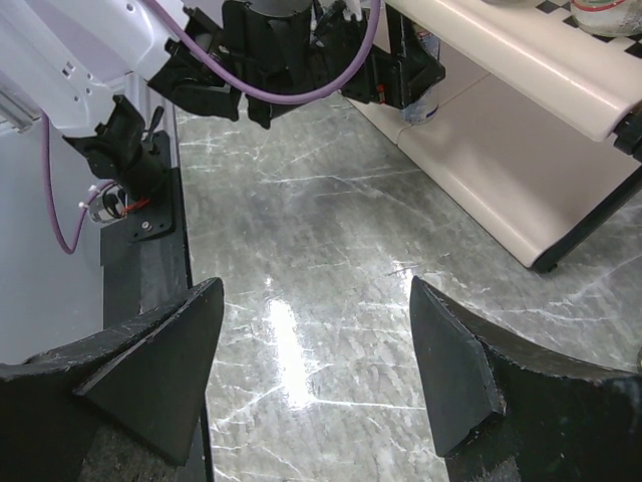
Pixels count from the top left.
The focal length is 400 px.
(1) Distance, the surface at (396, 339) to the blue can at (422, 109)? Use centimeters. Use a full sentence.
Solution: The 3D distance between the surface at (396, 339) and the blue can at (422, 109) comes to 28.3 centimeters.
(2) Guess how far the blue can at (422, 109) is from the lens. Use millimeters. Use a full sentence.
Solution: Seen from the camera, the blue can at (422, 109) lies at a depth of 495 millimeters.
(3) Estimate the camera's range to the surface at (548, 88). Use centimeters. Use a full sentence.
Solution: The distance from the camera to the surface at (548, 88) is 26.3 centimeters.
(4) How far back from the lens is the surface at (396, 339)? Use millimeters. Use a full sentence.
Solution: Looking through the camera, the surface at (396, 339) is about 423 millimeters away.
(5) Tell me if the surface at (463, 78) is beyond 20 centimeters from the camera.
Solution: yes
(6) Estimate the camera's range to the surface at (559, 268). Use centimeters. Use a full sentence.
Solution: From the viewpoint of this photo, the surface at (559, 268) is 42.2 centimeters away.
